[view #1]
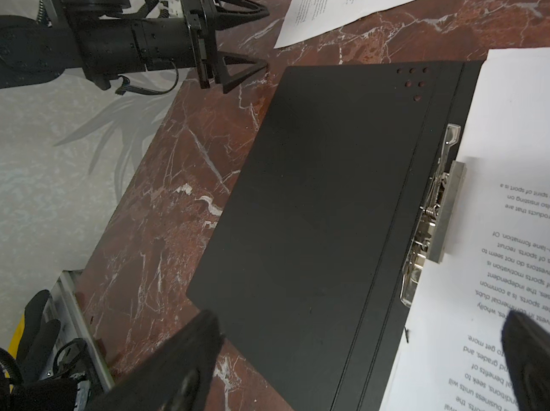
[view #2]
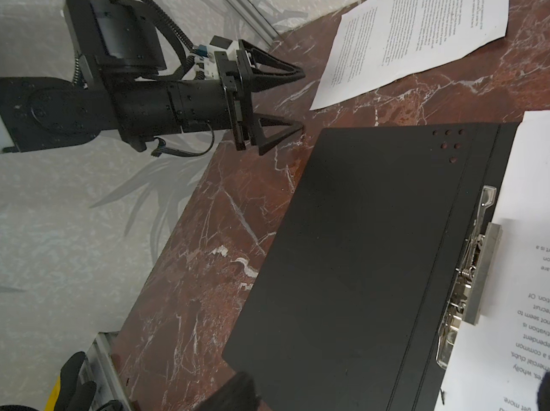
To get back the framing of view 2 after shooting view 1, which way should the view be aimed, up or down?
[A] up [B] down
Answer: [A]
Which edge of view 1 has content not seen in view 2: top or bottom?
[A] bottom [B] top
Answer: [A]
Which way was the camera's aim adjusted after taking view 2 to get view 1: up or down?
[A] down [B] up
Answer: [A]
